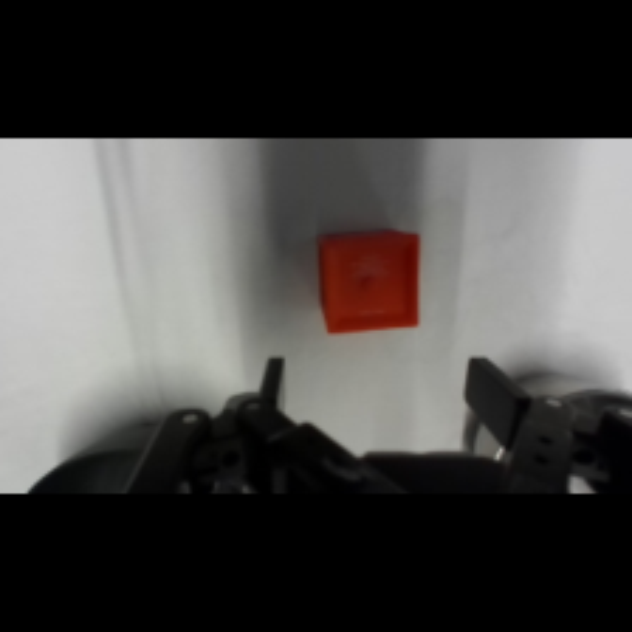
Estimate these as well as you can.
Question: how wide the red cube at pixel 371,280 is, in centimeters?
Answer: 5.6 centimeters

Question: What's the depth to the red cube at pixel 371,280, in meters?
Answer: 0.199 meters

